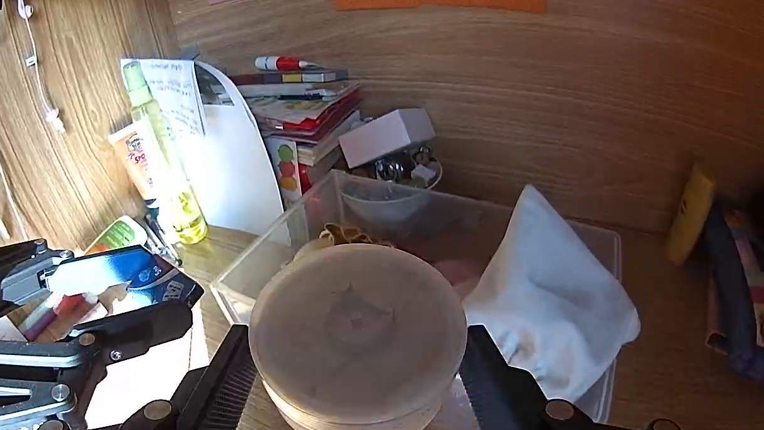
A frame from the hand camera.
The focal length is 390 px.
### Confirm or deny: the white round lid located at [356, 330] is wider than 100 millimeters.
no

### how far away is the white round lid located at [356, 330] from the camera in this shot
0.105 meters

